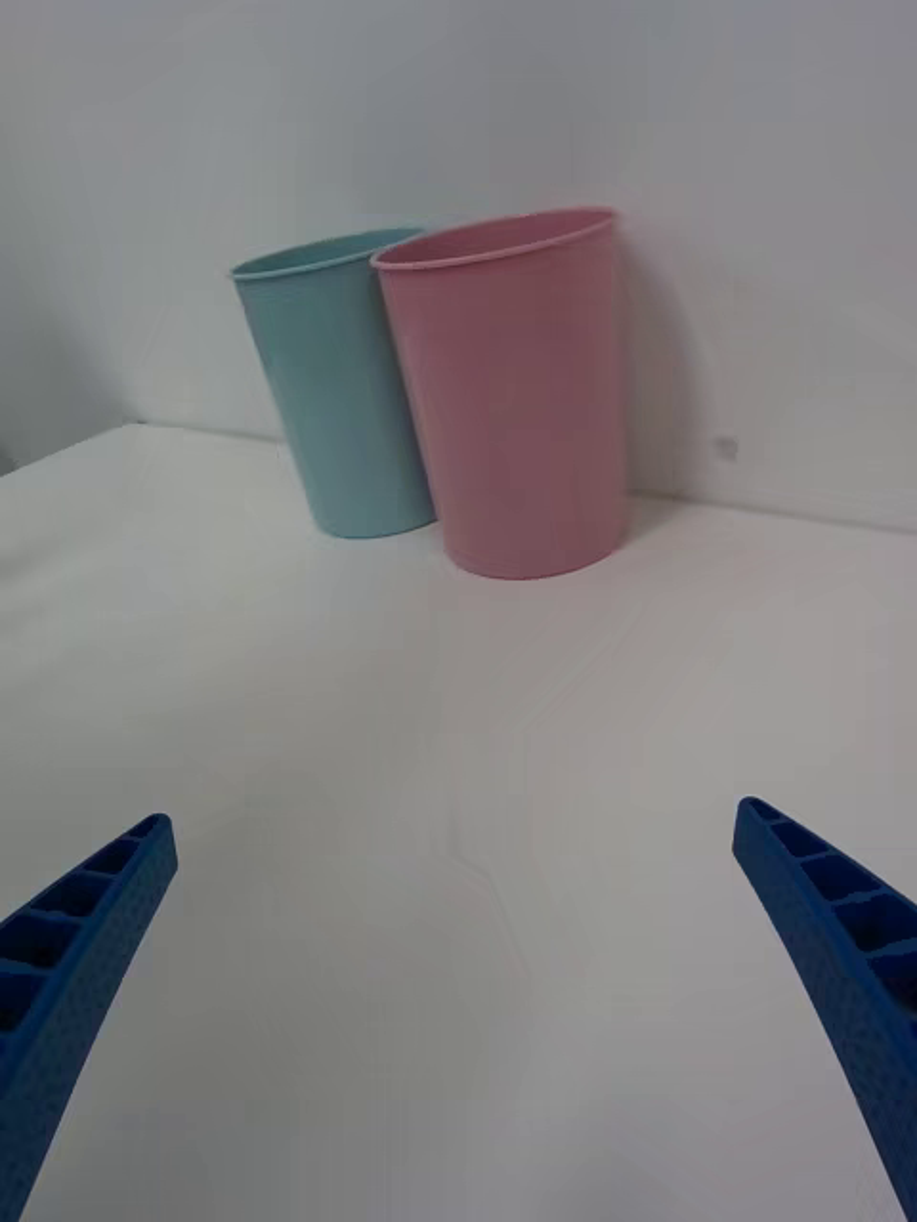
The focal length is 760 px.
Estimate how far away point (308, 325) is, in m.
0.554
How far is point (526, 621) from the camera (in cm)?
50.6
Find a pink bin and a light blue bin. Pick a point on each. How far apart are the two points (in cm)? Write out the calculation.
Pink bin: at (512, 392), depth: about 47.8 cm
Light blue bin: at (342, 384), depth: about 57.5 cm
Gap in the image plane: about 12.7 cm
Depth gap = 57.5 - 47.8 = 9.7 cm
Straight-line distance = sqrt(gap in the image plane^2 + depth gap^2) = sqrt(12.7^2 + 9.7^2) = 16.0 cm
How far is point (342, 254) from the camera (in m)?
0.663
